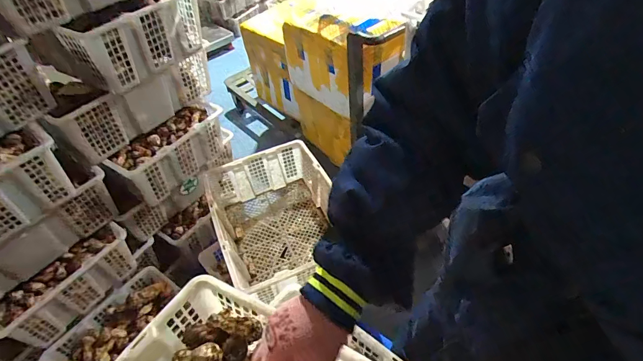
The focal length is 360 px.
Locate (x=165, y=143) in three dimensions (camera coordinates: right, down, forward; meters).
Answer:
(-0.446, -0.105, 1.029)

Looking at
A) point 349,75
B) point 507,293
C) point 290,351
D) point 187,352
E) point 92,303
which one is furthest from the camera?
point 349,75

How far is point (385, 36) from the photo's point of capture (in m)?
1.21

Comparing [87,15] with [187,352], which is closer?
[187,352]

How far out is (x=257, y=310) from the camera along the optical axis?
0.50 m

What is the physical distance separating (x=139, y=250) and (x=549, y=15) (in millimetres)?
1212

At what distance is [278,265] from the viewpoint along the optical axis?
1.09 m

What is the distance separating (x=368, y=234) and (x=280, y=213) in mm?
885

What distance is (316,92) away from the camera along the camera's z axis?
5.043ft

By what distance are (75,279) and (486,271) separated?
3.119 feet

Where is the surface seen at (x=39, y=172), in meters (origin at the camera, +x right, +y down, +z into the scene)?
(-0.594, -0.016, 0.759)

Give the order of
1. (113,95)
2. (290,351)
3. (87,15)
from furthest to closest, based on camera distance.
(113,95) > (87,15) > (290,351)

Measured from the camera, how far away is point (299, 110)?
6.435ft

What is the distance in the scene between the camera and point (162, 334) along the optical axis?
0.48 meters

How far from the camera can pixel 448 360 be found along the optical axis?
488mm

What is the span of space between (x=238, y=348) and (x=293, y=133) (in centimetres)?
160.8

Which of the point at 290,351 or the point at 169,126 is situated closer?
the point at 290,351

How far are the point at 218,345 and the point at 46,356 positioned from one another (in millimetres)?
744

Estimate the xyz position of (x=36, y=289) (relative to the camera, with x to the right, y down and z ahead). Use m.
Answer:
(-0.713, 0.272, 0.901)

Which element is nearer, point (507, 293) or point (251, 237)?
point (507, 293)

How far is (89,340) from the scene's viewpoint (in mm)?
967

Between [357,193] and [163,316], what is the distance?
0.33 m

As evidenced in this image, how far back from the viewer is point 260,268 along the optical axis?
1076mm
